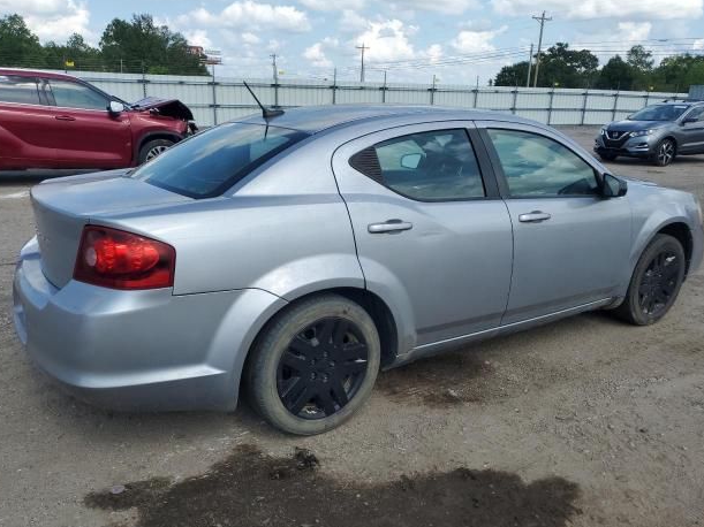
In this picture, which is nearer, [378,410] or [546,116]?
[378,410]

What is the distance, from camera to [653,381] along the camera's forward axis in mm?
3790

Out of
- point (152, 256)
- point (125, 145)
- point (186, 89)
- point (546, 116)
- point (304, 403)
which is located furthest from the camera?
point (546, 116)

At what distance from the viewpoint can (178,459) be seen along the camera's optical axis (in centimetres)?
290

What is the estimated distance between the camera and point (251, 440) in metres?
3.07

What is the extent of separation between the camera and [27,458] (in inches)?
113

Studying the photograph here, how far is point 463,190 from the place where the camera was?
3456 millimetres

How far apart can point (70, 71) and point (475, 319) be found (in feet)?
71.9

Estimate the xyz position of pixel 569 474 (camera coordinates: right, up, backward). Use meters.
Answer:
(0.98, -0.95, -2.84)

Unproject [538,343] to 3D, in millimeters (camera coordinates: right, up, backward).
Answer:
(1276, -547, -4335)

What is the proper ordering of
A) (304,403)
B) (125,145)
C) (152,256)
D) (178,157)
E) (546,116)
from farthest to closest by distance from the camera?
(546,116) → (125,145) → (178,157) → (304,403) → (152,256)

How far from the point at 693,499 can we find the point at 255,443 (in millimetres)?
1949

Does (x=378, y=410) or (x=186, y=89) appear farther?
(x=186, y=89)

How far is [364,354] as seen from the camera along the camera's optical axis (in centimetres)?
313

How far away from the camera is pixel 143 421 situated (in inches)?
126

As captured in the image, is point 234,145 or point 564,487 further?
point 234,145

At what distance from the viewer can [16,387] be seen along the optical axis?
349 centimetres

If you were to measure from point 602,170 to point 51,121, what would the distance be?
28.3 ft

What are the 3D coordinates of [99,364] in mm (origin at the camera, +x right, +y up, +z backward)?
(-1012, -404, -2545)

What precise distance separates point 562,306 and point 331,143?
6.21 ft

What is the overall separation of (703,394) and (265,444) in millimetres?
2504

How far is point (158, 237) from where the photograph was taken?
252 cm

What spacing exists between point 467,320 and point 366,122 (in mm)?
1205
